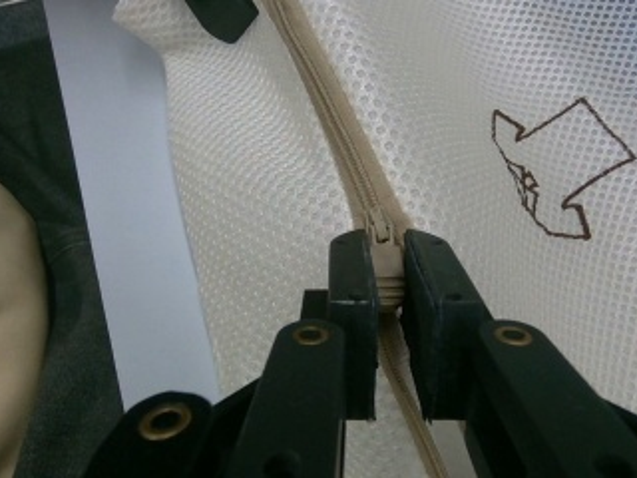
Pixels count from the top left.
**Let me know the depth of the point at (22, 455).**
The depth is 8 inches.

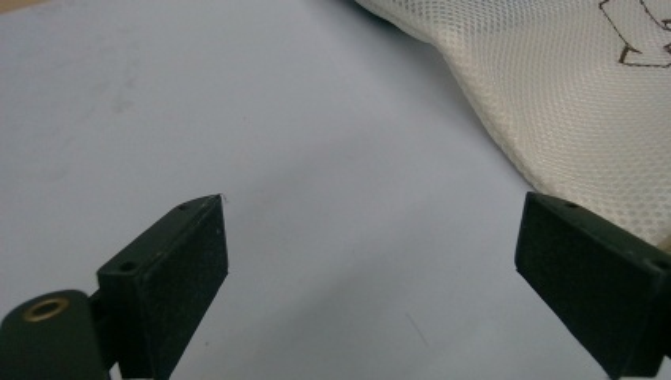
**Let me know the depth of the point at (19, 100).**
The depth is 9 inches.

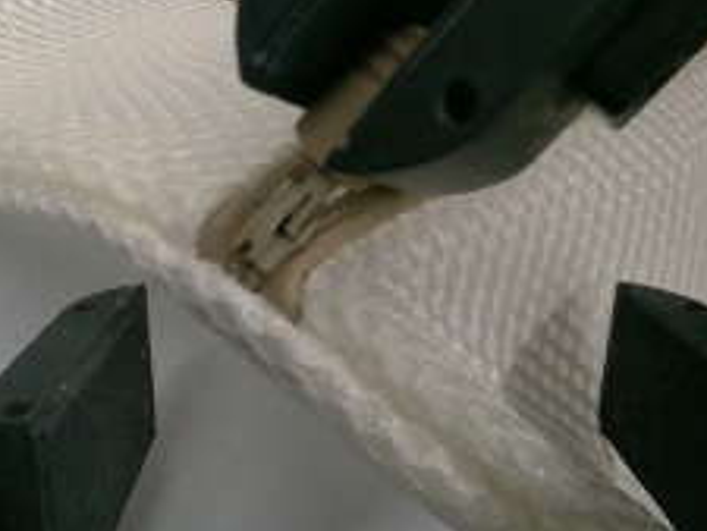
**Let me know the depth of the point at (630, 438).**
The depth is 4 inches.

